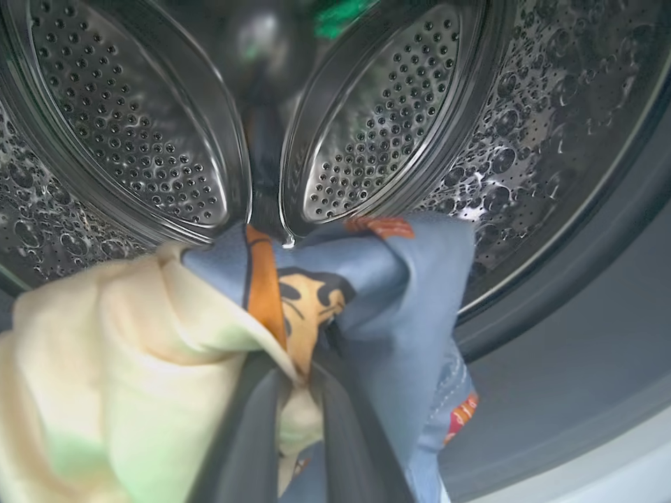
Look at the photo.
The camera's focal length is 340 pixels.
Query: which is deeper the surface at (335, 125) or the surface at (267, 93)
Result: The surface at (335, 125).
Query: What distance is the surface at (236, 110) from the camera at (inches)?
Result: 11.1 in.
Query: Would you say the surface at (284, 128) or the surface at (335, 202) is farther from the camera?
Result: The surface at (335, 202).
